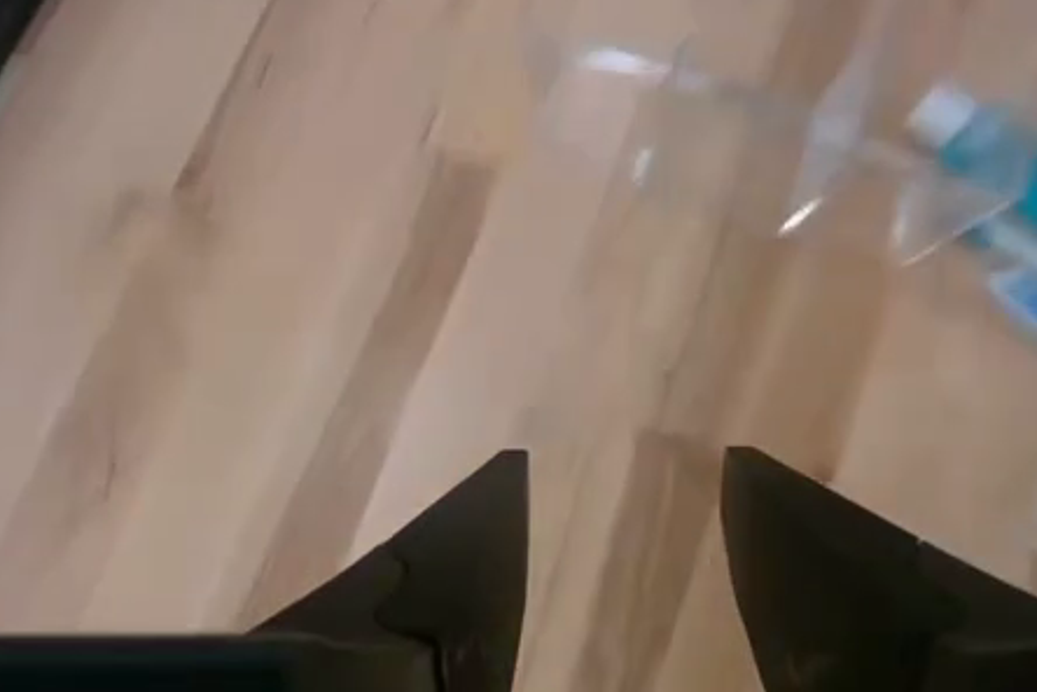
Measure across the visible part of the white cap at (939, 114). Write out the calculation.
Actual span ≈ 3.1 cm
Edges: (916, 139), (962, 92)
Span in the image = √((962 - 916)² + (139 - 92)²) = 66 px
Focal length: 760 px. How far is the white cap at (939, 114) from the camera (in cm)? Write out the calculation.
Depth = focal length · actual span / span in the image = 760 · 3.1 / 66 = 35.7 cm
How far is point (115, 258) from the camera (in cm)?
31.9
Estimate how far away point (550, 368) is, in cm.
31.7
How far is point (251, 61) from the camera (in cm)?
34.0
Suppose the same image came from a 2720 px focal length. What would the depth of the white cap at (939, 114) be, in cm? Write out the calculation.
Depth = focal length · actual span / span in the image = 2720 · 3.1 / 66 = 127.8 cm
